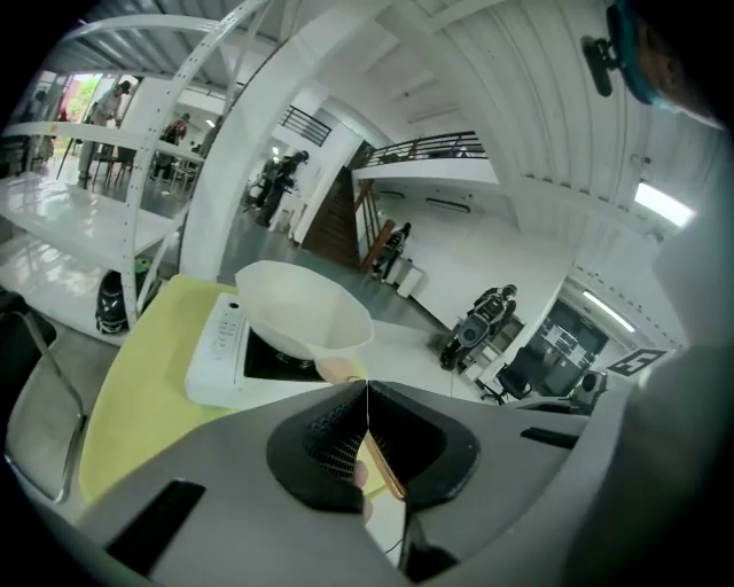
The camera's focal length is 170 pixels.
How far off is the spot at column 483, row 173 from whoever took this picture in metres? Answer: Roughly 1.94 metres
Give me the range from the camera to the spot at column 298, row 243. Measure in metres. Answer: Roughly 2.92 metres
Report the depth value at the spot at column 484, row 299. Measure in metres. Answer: Roughly 2.09 metres
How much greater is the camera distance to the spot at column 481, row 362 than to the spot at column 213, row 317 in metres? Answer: Roughly 2.00 metres
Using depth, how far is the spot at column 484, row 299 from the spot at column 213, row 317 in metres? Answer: Roughly 2.64 metres
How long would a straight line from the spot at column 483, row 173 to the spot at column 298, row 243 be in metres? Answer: Roughly 3.19 metres
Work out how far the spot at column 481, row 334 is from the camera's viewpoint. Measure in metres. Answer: Roughly 1.96 metres
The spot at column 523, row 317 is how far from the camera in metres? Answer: Roughly 2.19 metres
